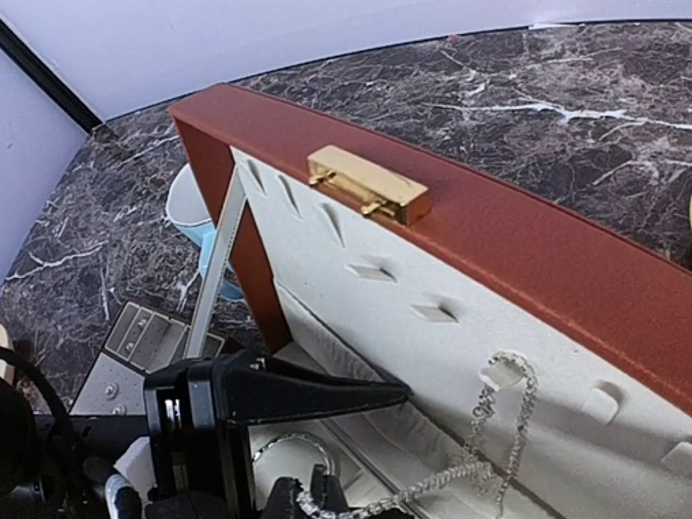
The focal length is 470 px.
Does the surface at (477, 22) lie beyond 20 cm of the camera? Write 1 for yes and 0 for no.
1
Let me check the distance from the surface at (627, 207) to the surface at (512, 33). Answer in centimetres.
25.8 cm
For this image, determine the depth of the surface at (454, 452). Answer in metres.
0.170 m
